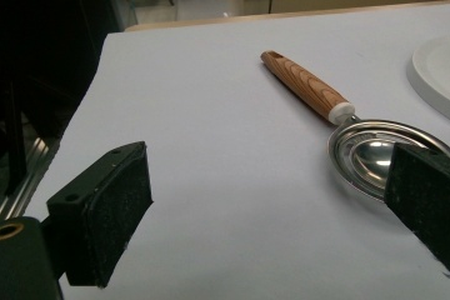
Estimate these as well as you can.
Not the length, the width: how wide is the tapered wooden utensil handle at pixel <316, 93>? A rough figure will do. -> I'd say 0.02 metres.
